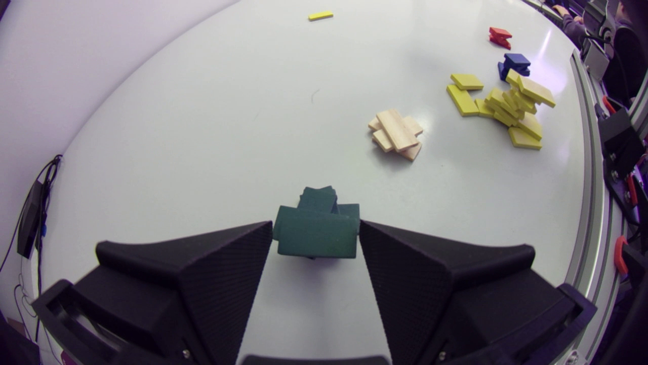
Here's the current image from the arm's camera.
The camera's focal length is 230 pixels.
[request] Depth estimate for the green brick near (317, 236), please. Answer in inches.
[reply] 5.0 inches
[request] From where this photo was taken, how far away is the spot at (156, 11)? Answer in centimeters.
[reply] 40.8 centimeters
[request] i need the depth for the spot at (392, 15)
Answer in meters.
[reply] 0.322 meters
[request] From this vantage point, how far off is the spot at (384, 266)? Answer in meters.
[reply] 0.090 meters
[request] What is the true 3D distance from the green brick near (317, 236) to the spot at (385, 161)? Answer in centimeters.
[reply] 8.7 centimeters
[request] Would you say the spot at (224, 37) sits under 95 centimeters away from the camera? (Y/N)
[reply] Y
